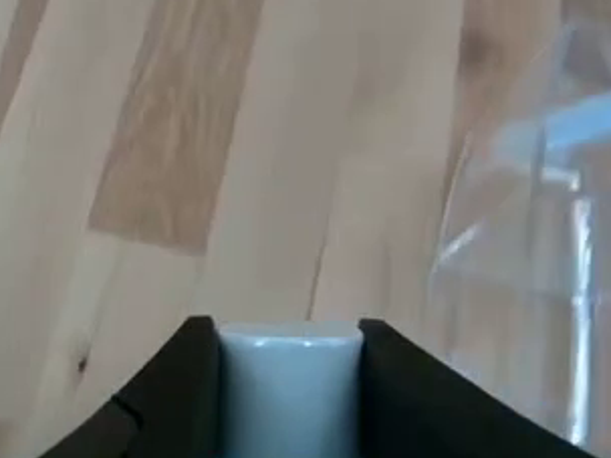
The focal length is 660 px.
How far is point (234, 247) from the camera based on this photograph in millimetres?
244

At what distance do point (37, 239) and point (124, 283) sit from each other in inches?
1.44

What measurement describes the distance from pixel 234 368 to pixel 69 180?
17.4 cm

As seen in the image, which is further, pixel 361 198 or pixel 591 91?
pixel 591 91

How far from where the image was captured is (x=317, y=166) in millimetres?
260

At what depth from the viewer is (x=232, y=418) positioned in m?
0.09

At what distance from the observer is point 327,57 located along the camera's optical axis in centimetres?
27.7

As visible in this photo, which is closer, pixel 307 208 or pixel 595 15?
pixel 307 208

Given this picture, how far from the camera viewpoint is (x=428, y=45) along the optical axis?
0.942 feet

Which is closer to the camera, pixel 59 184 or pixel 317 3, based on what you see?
pixel 59 184

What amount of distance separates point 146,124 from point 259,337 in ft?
0.59

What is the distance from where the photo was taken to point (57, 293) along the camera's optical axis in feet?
0.74

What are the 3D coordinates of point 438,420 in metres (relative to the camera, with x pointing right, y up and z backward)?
(0.014, -0.020, -0.072)

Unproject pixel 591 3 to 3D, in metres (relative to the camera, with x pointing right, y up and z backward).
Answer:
(0.126, 0.100, -0.308)

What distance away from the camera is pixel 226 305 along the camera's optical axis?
9.31 inches

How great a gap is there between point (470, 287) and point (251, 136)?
0.10 meters

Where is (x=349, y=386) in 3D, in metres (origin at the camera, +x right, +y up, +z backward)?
(0.006, -0.022, -0.093)

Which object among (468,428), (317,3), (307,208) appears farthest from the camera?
(317,3)

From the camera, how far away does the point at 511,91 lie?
28.6cm

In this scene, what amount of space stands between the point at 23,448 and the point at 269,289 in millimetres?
101

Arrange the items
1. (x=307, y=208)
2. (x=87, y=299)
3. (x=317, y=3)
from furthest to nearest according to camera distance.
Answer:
(x=317, y=3)
(x=307, y=208)
(x=87, y=299)

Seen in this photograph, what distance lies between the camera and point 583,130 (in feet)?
0.94

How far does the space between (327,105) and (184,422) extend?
0.701ft
